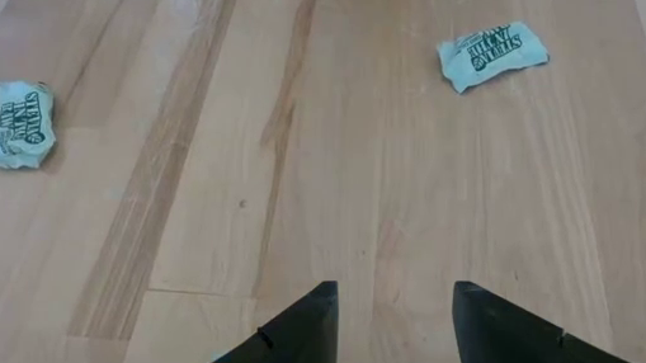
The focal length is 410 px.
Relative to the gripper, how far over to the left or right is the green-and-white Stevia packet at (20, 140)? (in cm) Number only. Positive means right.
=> -17.1
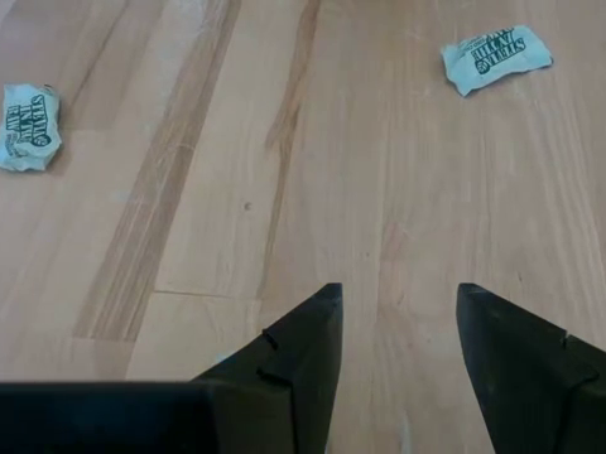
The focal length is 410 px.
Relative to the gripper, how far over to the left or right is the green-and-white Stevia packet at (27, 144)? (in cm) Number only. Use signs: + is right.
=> -17.1
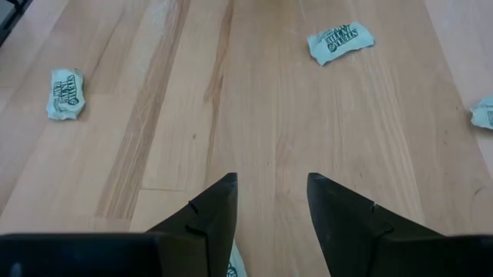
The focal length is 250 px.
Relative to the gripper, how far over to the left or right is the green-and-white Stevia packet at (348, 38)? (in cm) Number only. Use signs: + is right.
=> 7.6
